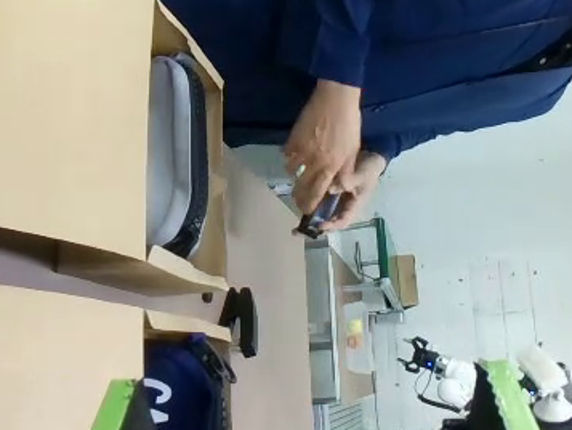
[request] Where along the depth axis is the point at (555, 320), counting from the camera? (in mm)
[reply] Roughly 3267 mm from the viewpoint.
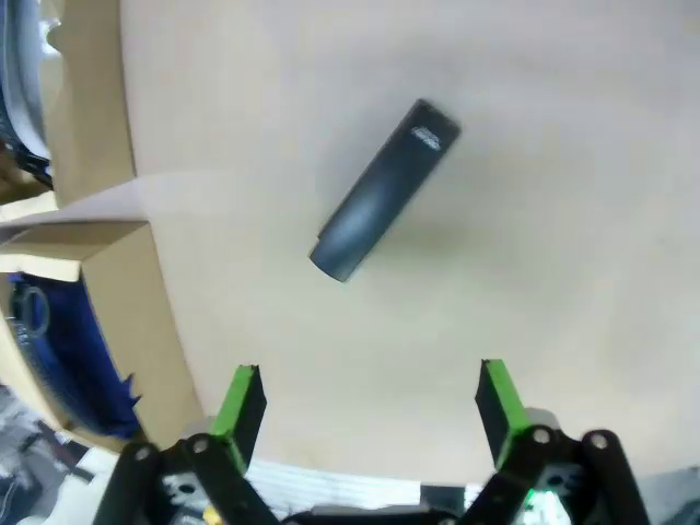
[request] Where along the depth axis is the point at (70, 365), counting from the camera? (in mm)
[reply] Roughly 287 mm from the viewpoint.
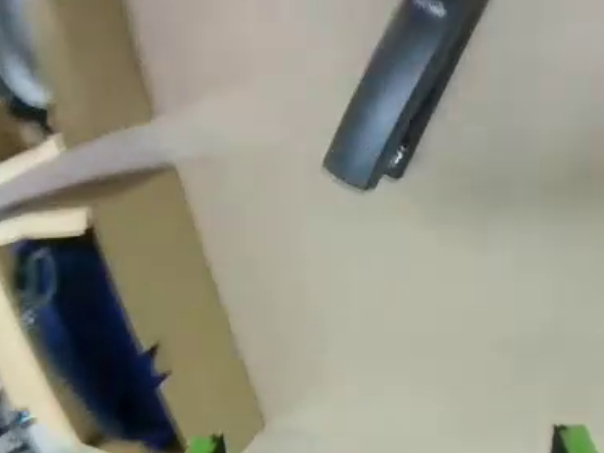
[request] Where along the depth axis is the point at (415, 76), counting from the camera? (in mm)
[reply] Roughly 261 mm from the viewpoint.
